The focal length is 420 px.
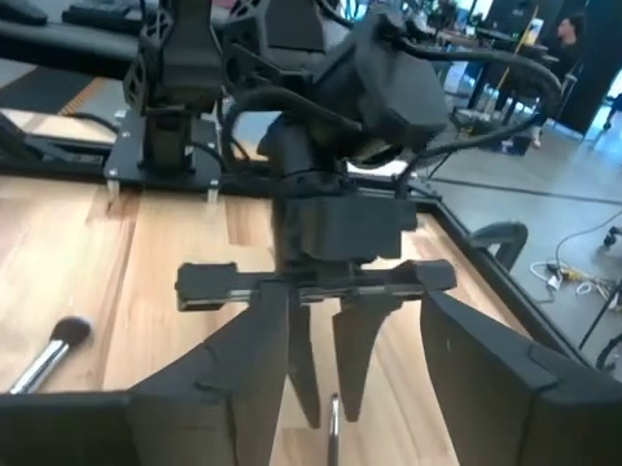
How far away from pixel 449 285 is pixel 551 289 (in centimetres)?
225.4

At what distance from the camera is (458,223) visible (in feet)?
1.87

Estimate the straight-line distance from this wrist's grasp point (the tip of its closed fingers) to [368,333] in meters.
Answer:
0.16

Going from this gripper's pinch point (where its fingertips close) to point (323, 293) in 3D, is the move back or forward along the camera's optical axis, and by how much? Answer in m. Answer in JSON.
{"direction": "forward", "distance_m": 0.149}

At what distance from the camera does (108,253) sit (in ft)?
1.26

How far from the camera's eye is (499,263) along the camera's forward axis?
1.642 feet

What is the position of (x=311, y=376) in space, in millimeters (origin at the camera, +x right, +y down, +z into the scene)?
(1, 89, 259)

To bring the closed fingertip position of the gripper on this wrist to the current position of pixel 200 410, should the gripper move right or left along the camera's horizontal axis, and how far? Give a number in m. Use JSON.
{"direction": "left", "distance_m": 0.025}

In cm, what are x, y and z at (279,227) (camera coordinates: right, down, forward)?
(-2.0, -0.4, 26.8)

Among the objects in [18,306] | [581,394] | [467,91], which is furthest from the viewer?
[467,91]

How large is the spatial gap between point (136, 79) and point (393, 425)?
1.307 ft

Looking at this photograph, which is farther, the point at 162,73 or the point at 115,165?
the point at 115,165

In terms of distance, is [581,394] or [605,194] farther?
[605,194]

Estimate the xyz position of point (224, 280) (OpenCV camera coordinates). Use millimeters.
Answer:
(-49, 27, 242)

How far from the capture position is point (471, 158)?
372.4 cm

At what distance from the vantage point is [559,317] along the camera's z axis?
1.98 meters

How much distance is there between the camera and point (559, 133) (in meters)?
5.20

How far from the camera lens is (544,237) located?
2.70 m

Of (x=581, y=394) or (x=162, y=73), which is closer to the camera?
(x=581, y=394)

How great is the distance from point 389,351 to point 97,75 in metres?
0.70

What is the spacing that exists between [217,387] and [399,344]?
33.4cm

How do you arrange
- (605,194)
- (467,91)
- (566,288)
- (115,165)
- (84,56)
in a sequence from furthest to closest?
1. (467,91)
2. (605,194)
3. (566,288)
4. (84,56)
5. (115,165)

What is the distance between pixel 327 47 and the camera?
1.000ft

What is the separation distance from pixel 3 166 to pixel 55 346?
260 mm

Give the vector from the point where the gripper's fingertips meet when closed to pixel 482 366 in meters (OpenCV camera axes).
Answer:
(0.018, 0.005, -0.034)

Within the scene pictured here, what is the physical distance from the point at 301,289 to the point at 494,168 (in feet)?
12.44

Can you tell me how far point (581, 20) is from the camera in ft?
12.88
